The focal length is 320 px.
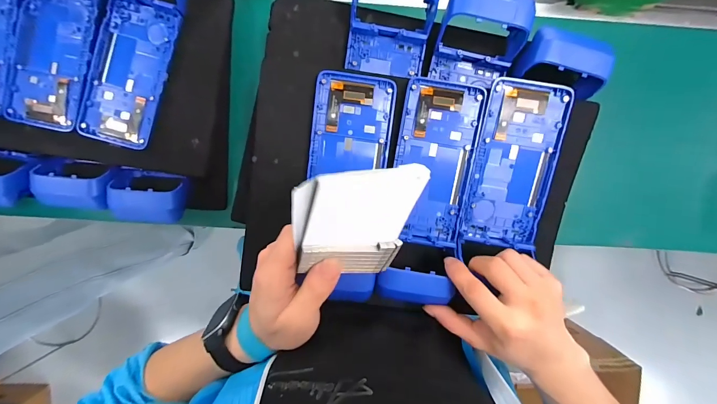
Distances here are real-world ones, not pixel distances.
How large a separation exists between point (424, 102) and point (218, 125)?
10.00 inches

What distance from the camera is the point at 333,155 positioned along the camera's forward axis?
339mm

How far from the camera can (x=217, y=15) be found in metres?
0.39

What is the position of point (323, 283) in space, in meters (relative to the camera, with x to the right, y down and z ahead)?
(-0.028, 0.065, 0.257)

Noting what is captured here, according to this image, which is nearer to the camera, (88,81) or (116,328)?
(88,81)

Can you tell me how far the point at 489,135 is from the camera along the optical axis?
33.2 centimetres

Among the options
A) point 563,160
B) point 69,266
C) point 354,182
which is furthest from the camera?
point 69,266

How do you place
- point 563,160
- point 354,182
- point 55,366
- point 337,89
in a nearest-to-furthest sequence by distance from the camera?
point 354,182 → point 337,89 → point 563,160 → point 55,366

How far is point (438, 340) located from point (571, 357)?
124 millimetres

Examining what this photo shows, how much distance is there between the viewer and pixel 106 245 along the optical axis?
0.81 metres

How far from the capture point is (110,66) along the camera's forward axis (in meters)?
0.38

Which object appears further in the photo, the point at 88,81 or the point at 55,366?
the point at 55,366

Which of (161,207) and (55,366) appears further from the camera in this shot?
(55,366)

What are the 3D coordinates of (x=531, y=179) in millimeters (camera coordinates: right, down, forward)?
(184, -24, 343)

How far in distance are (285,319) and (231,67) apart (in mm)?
330

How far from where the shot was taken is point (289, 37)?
0.34m

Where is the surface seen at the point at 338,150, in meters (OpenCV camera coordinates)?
(-0.021, -0.054, 0.338)

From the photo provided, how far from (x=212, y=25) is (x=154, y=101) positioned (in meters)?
0.11

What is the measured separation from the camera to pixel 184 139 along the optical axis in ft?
1.25

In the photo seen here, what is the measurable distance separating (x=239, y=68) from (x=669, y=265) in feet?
5.50

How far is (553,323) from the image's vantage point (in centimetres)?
29.4

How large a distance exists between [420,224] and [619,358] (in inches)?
39.32

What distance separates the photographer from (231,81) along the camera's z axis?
421mm
